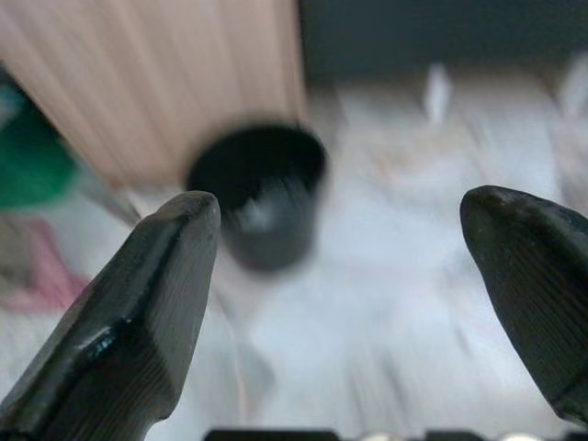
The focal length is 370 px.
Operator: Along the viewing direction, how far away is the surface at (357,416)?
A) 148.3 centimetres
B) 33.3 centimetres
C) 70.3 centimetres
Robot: C
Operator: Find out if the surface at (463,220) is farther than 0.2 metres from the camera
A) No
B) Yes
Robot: A
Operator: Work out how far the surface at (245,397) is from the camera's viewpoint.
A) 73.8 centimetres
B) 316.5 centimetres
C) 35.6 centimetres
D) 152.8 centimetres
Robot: A
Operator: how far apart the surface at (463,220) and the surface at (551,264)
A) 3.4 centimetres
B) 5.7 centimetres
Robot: A
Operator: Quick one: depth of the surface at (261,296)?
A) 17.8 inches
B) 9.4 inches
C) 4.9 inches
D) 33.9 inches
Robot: D
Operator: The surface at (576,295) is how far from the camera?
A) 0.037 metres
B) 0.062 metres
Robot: B
